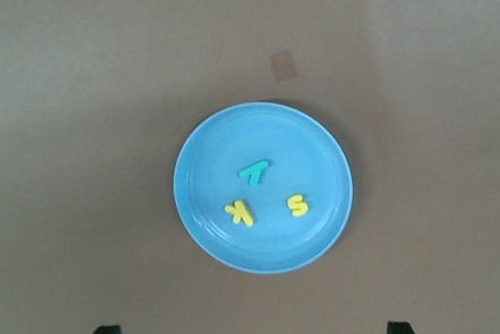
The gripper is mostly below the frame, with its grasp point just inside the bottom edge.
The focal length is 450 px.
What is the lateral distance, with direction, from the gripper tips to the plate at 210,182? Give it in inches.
For the plate at 210,182: 3in to the left.
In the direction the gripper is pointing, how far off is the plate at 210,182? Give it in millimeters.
Around 348mm forward.
